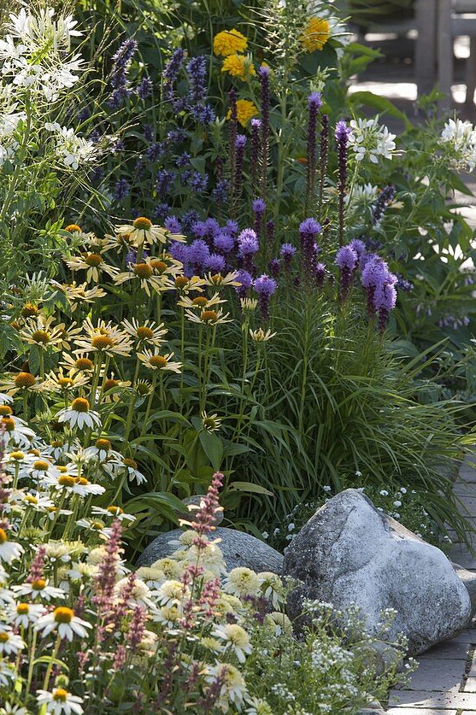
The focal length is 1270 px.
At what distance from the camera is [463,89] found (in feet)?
32.6

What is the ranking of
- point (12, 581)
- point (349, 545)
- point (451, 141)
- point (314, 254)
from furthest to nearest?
1. point (451, 141)
2. point (314, 254)
3. point (349, 545)
4. point (12, 581)

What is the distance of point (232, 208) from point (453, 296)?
38.1 inches

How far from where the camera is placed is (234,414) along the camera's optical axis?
328 centimetres

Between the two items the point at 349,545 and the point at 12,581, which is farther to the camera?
the point at 349,545

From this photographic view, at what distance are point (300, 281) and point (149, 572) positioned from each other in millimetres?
1365

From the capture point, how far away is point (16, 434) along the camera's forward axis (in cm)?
249

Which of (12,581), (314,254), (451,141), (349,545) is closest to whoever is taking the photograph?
(12,581)

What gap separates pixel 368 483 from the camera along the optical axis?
345 centimetres

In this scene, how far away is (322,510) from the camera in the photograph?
117 inches

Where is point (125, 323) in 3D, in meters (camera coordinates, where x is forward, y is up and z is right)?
(2.99, 0.08, -0.27)

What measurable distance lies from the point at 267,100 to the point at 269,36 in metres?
0.47

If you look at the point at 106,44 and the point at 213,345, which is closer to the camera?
the point at 213,345

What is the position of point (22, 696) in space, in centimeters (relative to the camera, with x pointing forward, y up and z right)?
(225, -60, -38)

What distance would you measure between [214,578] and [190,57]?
2503 millimetres

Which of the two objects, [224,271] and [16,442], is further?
[224,271]

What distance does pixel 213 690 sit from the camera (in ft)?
7.11

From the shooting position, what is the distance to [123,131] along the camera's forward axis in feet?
13.2

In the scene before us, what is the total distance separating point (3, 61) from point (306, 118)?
1.01 metres

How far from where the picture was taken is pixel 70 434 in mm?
2729

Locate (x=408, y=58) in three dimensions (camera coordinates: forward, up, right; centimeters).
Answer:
(1106, 261, 149)

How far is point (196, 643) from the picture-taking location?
2.38m

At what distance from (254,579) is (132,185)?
1.71 metres
